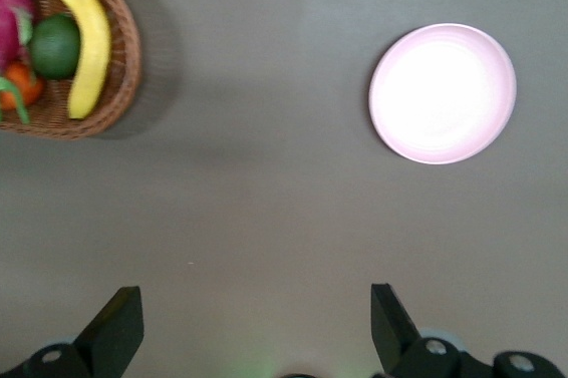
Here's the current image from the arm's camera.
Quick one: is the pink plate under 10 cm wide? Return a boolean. false
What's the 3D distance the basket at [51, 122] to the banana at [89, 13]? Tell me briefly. Straight line: 17.9 cm.
